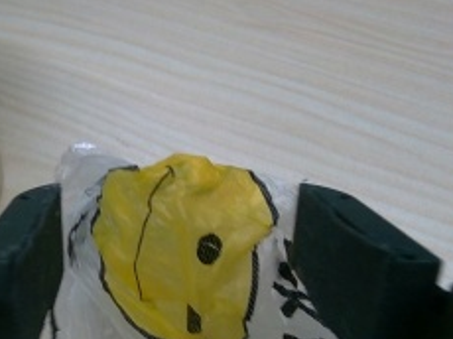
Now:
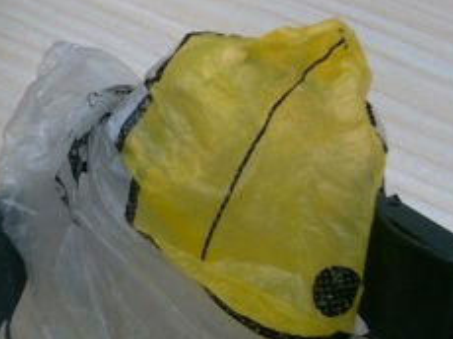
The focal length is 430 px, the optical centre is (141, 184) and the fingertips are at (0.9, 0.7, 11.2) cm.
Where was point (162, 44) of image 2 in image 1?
[153, 112]
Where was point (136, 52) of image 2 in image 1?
[137, 117]
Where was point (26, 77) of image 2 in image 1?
[65, 139]
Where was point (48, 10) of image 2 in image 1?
[79, 93]
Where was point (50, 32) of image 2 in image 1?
[80, 107]
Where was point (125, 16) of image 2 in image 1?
[129, 94]
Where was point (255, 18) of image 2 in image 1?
[218, 91]
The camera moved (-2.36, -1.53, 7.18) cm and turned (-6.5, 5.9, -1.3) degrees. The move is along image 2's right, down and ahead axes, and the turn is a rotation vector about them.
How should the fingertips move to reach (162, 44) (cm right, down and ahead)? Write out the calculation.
Match in image 1: (153, 112)
Lens distortion: small
With the camera's turn undone = (153, 112) rotated by (6.5, -5.9, 1.3) degrees = (111, 60)
Shift in x = 111 - 162 = -51 px
Pixels from centre = 111 - 141 = -30 px
Depth = (focal length * move right - pixels from centre * move ahead) / shift = (430 * (-2.36) - (-30) * 7.18) / (-51) = (-1014.8 - (-215.4)) / (-51) = -799.4 / (-51) = 15.7 cm
Right of the camera = (x - centre x) * depth / focal length = (162 - 141) * 15.7 / 430 = 0.8 cm
Down from the camera = (y - centre y) * depth / focal length = (44 - 184) * 15.7 / 430 = -5.1 cm
From the fingertips = (right, down, depth) - fingertips = (0.8, -5.1, 15.7) - (0.9, 0.7, 11.2) = (-0.1, -5.8, 4.5) cm
Between the fingers? no
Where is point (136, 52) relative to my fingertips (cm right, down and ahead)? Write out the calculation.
Match in image 1: (137, 117)
Lens distortion: small
With the camera's turn undone = (137, 117) rotated by (6.5, -5.9, 1.3) degrees = (94, 65)
Shift in x = 94 - 136 = -42 px
Pixels from centre = 94 - 141 = -47 px
Depth = (focal length * move right - pixels from centre * move ahead) / shift = (430 * (-2.36) - (-47) * 7.18) / (-42) = (-1014.8 - (-337.46)) / (-42) = -677.34 / (-42) = 16.1 cm
Right of the camera = (x - centre x) * depth / focal length = (136 - 141) * 16.1 / 430 = -0.2 cm
Down from the camera = (y - centre y) * depth / focal length = (52 - 184) * 16.1 / 430 = -4.9 cm
From the fingertips = (right, down, depth) - fingertips = (-0.2, -4.9, 16.1) - (0.9, 0.7, 11.2) = (-1.1, -5.6, 4.9) cm
Between the fingers? no
